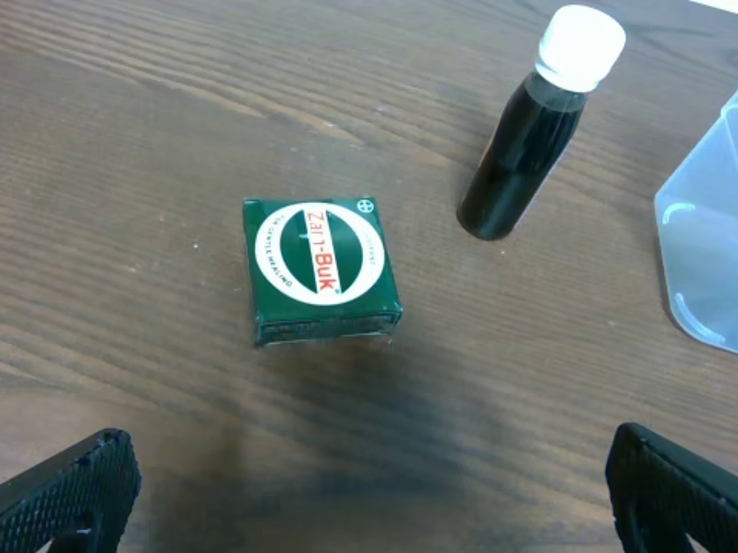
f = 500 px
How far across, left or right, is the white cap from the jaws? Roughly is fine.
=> 9 centimetres to the right
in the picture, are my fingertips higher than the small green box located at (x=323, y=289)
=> no
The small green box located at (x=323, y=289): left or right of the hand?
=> left
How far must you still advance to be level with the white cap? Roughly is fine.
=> around 14 centimetres
